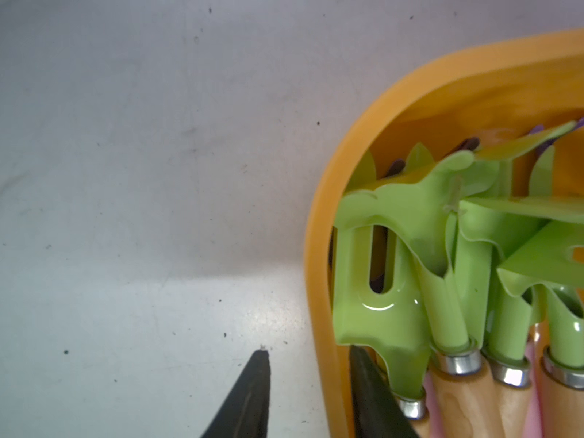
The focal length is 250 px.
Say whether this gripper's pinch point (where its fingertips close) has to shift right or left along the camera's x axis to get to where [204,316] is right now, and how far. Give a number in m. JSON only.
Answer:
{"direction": "left", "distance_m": 0.049}

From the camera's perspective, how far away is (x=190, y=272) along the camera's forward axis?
0.123 m

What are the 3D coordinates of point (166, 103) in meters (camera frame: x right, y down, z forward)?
(-0.053, -0.047, 0.107)

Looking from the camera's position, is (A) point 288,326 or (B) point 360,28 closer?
(B) point 360,28

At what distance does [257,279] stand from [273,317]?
0.075 ft

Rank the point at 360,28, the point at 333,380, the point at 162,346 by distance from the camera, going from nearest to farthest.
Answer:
the point at 333,380 → the point at 360,28 → the point at 162,346

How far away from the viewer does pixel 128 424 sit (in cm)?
13.8

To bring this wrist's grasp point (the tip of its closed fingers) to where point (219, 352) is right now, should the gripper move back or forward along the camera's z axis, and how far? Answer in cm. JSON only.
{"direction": "forward", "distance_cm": 3.9}

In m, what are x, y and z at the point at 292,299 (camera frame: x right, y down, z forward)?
(0.001, 0.041, 0.133)

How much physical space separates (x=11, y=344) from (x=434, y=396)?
19.7cm

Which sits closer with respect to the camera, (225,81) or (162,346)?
(225,81)

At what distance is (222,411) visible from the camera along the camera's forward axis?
66mm

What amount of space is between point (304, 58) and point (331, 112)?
2.5cm

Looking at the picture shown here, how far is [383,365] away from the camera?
0.364 feet

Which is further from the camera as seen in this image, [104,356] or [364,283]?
[104,356]

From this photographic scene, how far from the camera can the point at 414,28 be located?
4.34 inches

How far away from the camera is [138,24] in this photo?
0.330 feet

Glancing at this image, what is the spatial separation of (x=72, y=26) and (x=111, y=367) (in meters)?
0.145

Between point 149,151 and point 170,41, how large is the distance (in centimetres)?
4.3

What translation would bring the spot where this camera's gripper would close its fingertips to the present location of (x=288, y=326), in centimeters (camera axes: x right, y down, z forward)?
(-0.5, 0.5, 4.1)

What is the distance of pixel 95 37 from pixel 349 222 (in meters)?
0.122

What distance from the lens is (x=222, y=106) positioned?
0.110 meters

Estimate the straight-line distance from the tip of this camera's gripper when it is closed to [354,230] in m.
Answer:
0.052

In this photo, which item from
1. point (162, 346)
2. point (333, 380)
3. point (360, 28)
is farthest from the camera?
point (162, 346)

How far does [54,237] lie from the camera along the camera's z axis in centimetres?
11.4

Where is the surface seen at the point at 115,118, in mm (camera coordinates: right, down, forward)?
(-74, -40, 107)

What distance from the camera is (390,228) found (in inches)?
3.85
